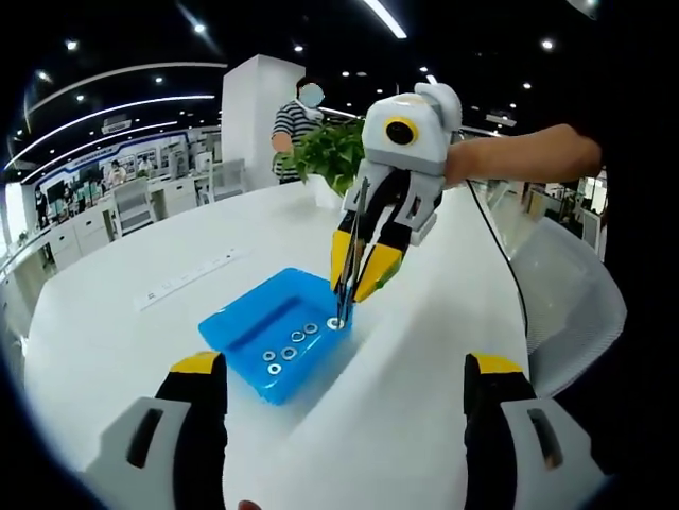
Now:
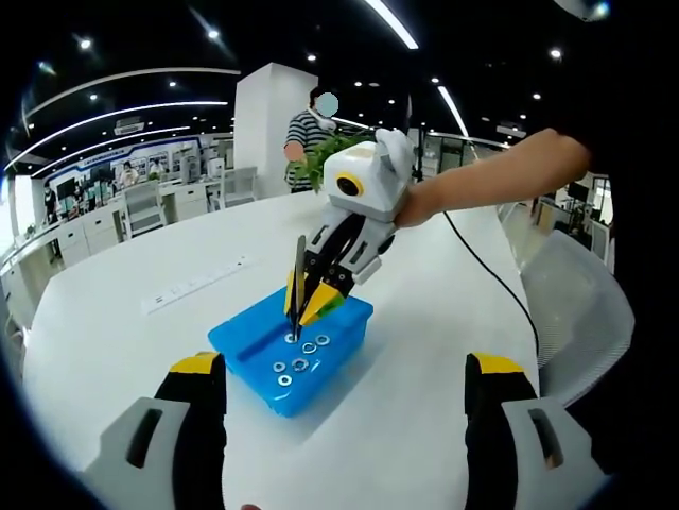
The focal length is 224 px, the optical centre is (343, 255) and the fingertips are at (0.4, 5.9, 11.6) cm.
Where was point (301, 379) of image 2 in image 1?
[290, 368]
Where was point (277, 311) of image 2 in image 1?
[266, 301]
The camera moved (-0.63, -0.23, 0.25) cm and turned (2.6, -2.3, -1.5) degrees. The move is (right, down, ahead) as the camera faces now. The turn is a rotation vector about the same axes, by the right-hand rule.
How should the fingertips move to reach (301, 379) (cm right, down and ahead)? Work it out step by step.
In image 1: (290, 368)
Lens distortion: too large to triangulate
Estimated depth ≈ 17.0 cm
Right of the camera ≈ -3.6 cm
Down from the camera ≈ 10.7 cm
From the fingertips = (right, down, depth) - fingertips = (-3.6, 10.7, 17.0) - (0.4, 5.9, 11.6) = (-4.0, 4.8, 5.4) cm
Between the fingers? no
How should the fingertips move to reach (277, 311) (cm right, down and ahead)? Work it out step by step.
In image 1: (266, 301)
Lens distortion: small
Without the rotation = (266, 301) rotated by (-2.6, 2.3, 1.5) degrees = (274, 309)
Disparity in x = 274 - 277 = -3 px, too small to triangulate
Estimated depth ≈ 28.9 cm
Right of the camera ≈ -9.0 cm
Down from the camera ≈ 7.6 cm
From the fingertips = (right, down, depth) - fingertips = (-9.0, 7.6, 28.9) - (0.4, 5.9, 11.6) = (-9.4, 1.7, 17.3) cm
Between the fingers? no
